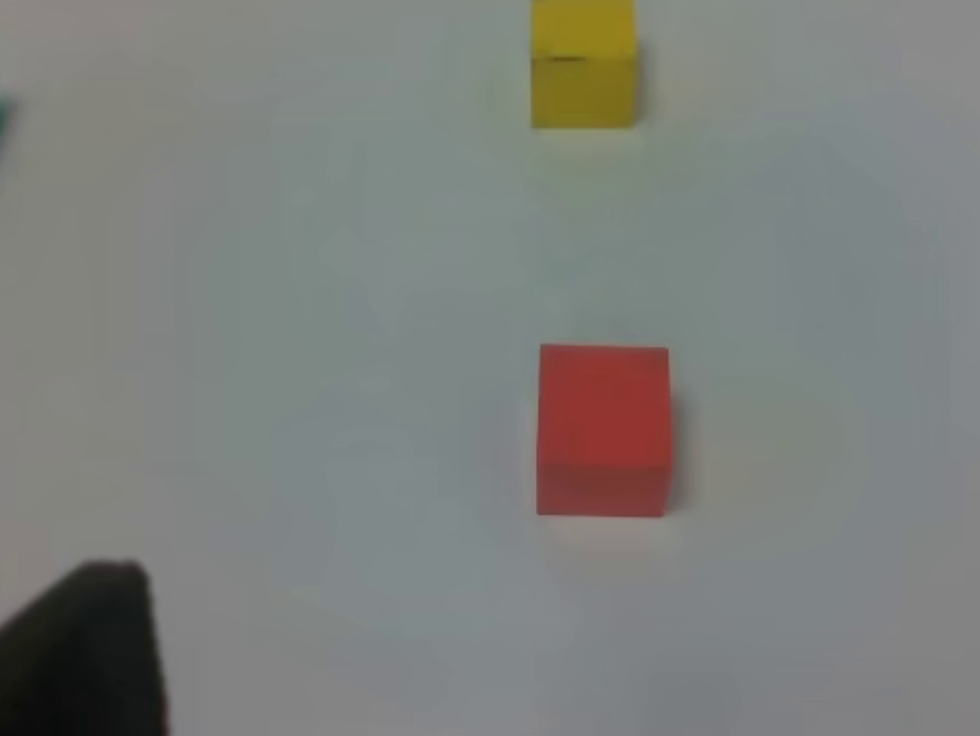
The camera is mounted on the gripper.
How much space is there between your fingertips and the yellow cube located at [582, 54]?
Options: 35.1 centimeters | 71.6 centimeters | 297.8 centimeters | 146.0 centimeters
35.1 centimeters
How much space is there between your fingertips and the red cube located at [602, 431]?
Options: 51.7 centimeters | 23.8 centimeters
23.8 centimeters
